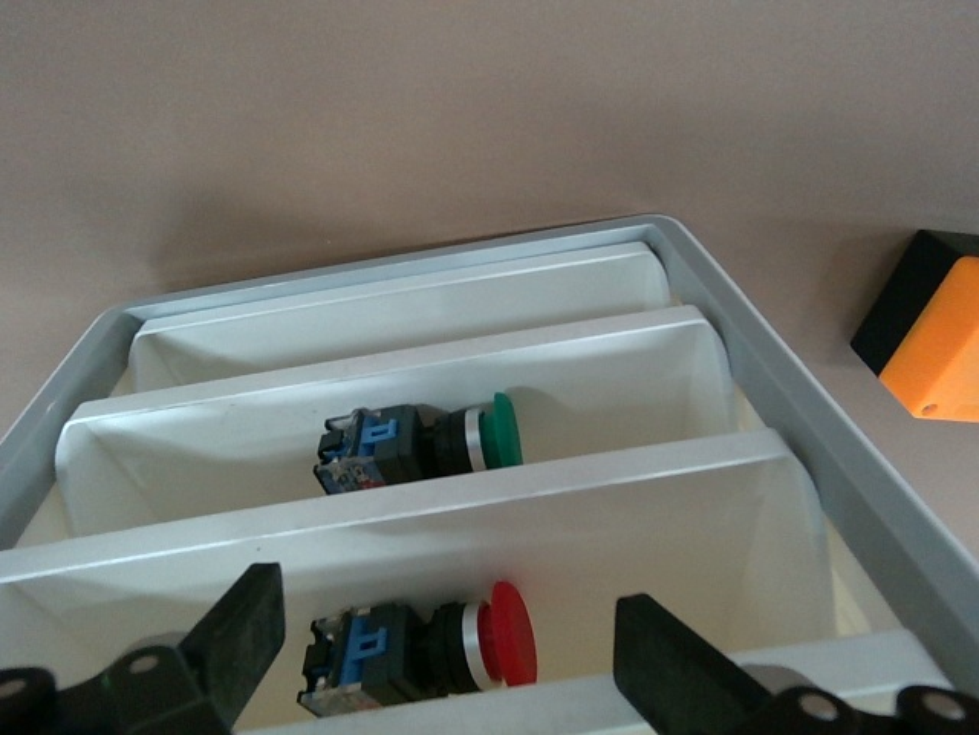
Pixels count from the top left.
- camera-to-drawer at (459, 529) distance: 18.6 cm
